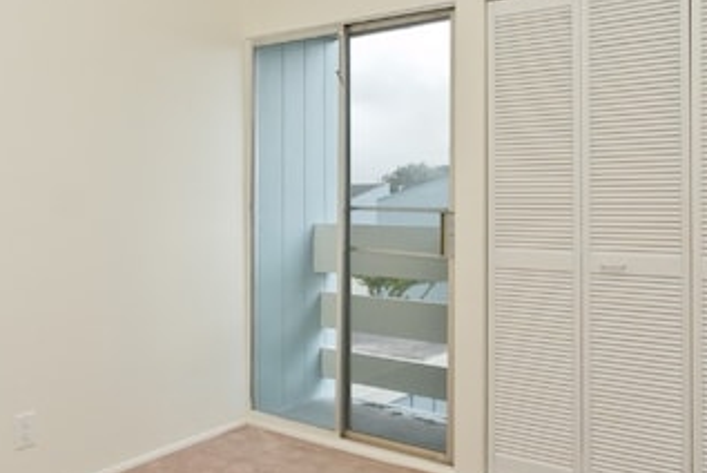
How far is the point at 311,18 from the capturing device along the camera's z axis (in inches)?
138

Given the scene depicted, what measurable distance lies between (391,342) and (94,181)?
60.2 inches

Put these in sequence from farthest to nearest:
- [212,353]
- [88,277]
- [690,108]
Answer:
[212,353], [88,277], [690,108]

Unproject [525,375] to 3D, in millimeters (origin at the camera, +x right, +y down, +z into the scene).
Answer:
(689, 559, 2942)

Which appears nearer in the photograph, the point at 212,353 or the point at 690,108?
the point at 690,108

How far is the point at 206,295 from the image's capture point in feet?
11.8

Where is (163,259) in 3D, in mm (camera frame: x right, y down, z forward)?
(-895, 108, 3373)

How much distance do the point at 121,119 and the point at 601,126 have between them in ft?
6.56

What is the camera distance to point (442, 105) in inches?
125

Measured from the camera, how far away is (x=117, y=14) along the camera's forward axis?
3.10 m

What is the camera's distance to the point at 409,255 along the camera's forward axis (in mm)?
3339

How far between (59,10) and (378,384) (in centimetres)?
218

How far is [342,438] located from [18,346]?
60.6 inches

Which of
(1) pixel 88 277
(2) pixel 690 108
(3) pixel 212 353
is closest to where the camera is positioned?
(2) pixel 690 108

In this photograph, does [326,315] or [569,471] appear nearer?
[569,471]

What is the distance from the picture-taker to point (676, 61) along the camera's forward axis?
2.56m

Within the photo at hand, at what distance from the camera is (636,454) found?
2.70 m

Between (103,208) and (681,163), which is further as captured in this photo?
(103,208)

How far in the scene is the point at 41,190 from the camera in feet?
9.27

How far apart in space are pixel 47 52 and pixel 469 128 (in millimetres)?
1741

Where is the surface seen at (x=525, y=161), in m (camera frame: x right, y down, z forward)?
(0.69, -0.30, 2.90)

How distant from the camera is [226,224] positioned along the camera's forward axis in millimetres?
3712

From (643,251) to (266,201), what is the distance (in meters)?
1.93
